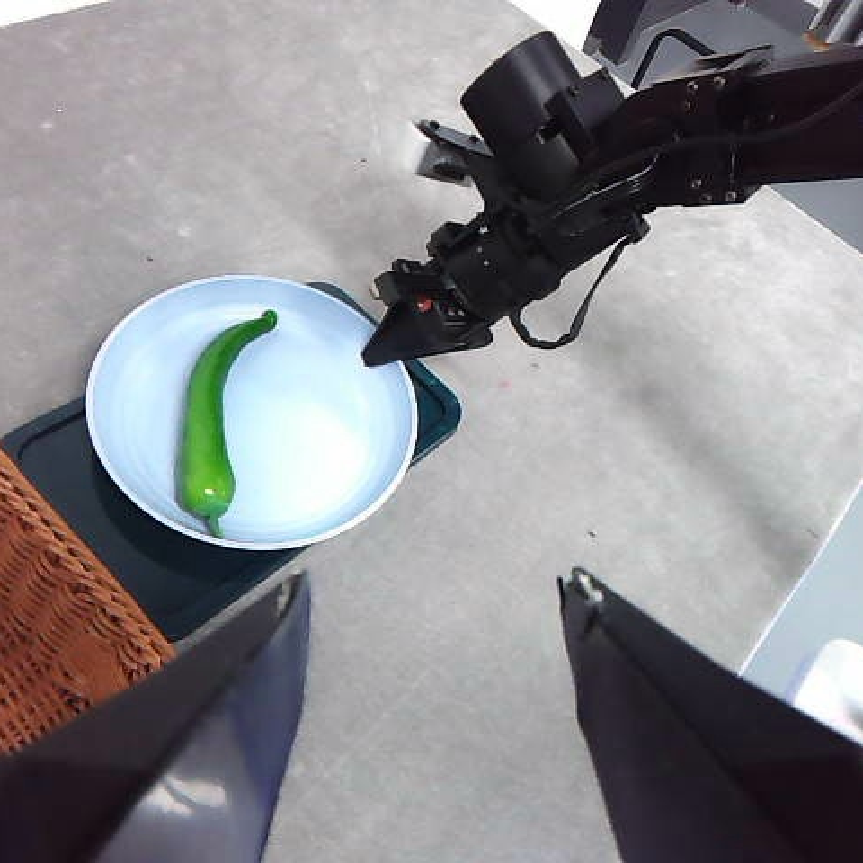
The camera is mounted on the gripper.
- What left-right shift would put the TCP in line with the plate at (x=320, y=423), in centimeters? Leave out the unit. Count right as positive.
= -8.0
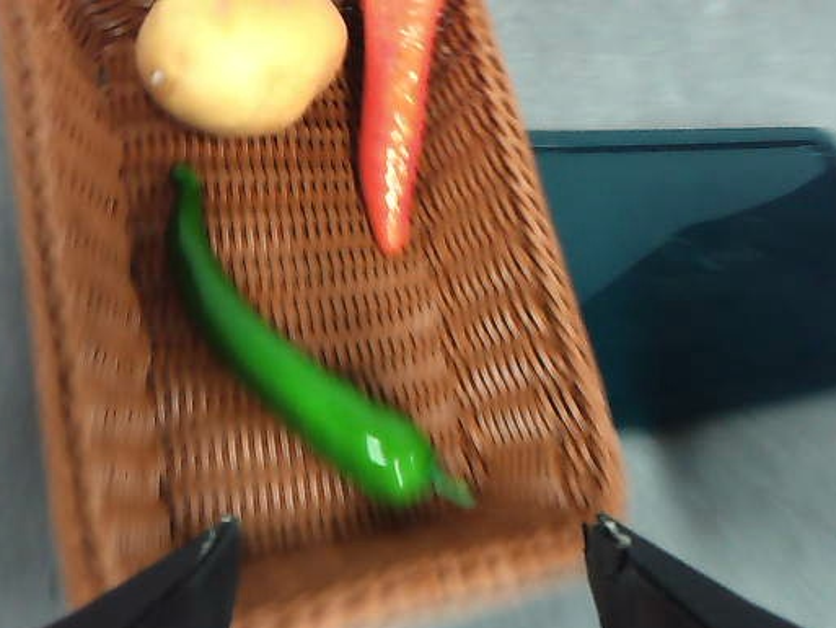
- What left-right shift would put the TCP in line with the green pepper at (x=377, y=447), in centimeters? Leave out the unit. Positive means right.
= -1.5
